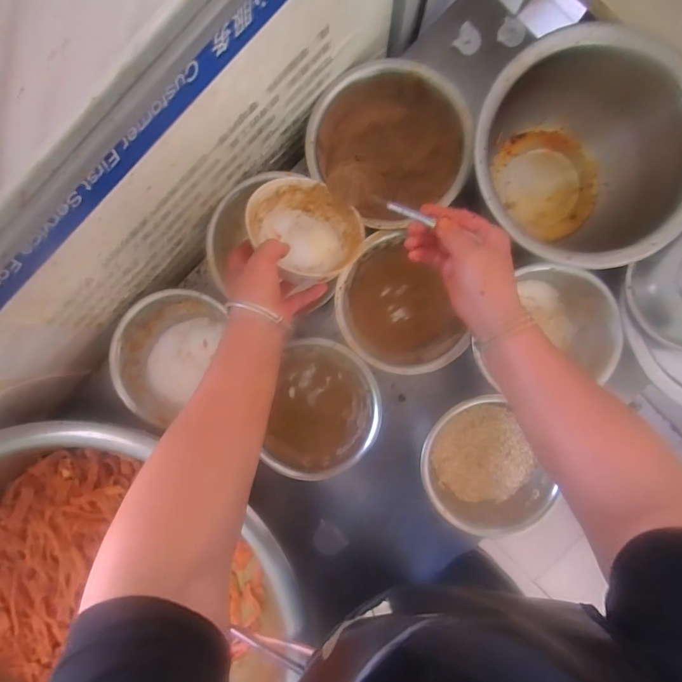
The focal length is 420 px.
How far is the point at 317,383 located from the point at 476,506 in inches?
11.39

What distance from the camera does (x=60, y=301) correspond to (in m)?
0.445

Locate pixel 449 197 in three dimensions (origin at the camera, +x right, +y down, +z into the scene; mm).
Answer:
(140, -185, 539)

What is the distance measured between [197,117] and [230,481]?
0.319 meters

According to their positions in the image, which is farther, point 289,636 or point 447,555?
point 447,555

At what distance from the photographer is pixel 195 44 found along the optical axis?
0.319 metres

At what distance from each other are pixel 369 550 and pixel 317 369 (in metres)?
0.284

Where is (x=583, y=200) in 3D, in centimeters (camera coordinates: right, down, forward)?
(36.1, -20.9, 62.0)

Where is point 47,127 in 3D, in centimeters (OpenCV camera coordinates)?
(-20.3, -14.7, 28.8)

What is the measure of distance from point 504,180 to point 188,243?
45.8 cm

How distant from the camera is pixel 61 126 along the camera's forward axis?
293mm

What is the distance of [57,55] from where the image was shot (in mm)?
257

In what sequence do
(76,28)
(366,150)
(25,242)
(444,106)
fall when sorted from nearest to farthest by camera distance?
(76,28), (25,242), (444,106), (366,150)

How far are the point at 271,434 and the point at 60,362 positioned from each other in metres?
0.303

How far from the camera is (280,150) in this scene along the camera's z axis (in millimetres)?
566

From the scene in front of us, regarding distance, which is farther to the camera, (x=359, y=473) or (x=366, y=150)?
(x=359, y=473)

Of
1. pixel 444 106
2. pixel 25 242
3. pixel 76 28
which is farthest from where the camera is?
pixel 444 106

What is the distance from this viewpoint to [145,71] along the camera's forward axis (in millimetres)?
304

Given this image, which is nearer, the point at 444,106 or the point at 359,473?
the point at 444,106

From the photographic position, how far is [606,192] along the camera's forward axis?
609 mm

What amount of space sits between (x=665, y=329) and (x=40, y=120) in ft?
2.237

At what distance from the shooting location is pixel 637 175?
1.825ft

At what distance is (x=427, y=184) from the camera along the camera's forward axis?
1.931ft
